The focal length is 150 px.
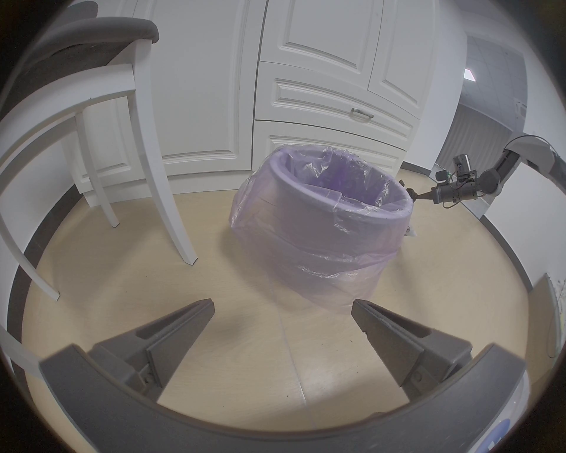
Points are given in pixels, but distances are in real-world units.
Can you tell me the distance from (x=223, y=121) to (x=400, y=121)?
0.75 metres

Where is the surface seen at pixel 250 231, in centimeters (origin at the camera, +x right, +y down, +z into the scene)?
(-4.7, 0.7, 22.1)

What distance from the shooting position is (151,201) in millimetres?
478

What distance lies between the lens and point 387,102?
0.43 meters

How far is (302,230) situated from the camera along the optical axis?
16.5 cm

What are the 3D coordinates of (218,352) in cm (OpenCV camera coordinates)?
(-11.2, 22.1, 20.9)

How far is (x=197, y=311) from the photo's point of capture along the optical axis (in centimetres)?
7.0

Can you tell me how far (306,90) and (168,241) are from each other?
61.5 centimetres

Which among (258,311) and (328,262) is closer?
(328,262)

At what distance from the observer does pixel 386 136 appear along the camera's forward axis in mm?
544

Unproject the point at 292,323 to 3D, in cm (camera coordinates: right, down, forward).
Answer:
(1.9, 18.6, 26.7)

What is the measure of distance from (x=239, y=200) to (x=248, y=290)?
18.9 cm

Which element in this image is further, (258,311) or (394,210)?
(258,311)

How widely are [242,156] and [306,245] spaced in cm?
45.3

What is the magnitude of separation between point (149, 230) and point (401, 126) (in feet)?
3.58

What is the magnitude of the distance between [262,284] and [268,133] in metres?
0.46

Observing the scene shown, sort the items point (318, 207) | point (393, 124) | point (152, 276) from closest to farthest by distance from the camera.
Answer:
point (318, 207)
point (152, 276)
point (393, 124)

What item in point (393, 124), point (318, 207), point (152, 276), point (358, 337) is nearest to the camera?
point (318, 207)

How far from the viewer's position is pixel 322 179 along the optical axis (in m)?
0.31

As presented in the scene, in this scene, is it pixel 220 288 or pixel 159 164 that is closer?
pixel 159 164

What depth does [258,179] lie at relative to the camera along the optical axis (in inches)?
8.33

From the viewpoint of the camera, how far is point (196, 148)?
0.43 m

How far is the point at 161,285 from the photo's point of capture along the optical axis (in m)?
0.28
